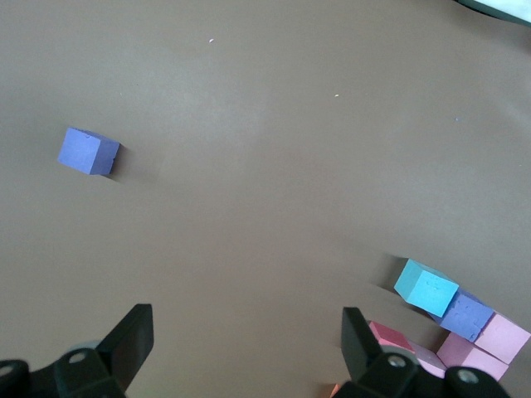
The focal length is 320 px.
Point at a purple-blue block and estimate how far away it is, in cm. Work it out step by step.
Location: (89, 152)
Edge pixels: (81, 171), (94, 132)
Apparent size = sqrt((94 - 81)^2 + (171 - 132)^2) = 41 px
Actual size ≈ 6.6 cm
Depth = focal length * actual size / apparent size = 320 * 6.6 / 41 = 51.5 cm
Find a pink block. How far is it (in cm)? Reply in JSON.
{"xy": [458, 351], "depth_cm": 52.0}
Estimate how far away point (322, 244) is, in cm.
55.7
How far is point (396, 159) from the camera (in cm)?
53.2
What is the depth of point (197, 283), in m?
0.581
